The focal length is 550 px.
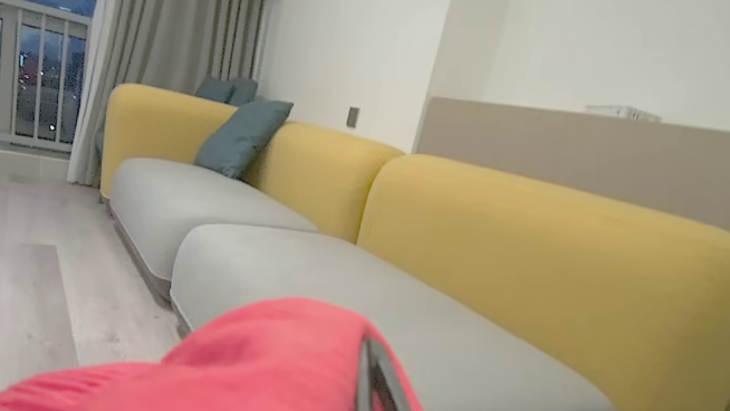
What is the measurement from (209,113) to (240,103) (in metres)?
0.667

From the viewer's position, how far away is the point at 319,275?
1.303m

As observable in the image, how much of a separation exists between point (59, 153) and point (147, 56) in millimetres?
939

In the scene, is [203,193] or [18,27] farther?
[18,27]

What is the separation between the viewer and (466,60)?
8.231 feet

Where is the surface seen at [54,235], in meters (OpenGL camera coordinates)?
(-1.383, -0.132, -2.414)

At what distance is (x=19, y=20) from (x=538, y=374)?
394.1cm

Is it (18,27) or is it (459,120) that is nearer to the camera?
(459,120)

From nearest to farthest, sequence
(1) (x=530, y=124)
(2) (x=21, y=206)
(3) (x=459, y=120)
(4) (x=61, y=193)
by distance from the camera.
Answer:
1. (1) (x=530, y=124)
2. (3) (x=459, y=120)
3. (2) (x=21, y=206)
4. (4) (x=61, y=193)

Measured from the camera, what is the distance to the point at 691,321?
103.5 centimetres

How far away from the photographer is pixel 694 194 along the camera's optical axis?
51.98 inches

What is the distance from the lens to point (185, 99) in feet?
9.871

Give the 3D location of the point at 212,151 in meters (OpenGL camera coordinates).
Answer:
(-0.776, 0.268, -2.853)

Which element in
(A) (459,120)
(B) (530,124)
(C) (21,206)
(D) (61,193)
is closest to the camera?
(B) (530,124)

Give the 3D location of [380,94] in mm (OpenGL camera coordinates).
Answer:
(69, 518, -2735)

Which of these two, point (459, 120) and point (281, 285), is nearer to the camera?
point (281, 285)

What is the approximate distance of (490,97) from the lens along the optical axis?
2.505m

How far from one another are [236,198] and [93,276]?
60.9 centimetres

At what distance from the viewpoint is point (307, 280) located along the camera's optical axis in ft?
4.078

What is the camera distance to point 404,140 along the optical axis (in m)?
2.507

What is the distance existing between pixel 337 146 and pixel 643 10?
1.152 metres

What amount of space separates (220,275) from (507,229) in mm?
732

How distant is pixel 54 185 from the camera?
3393 mm
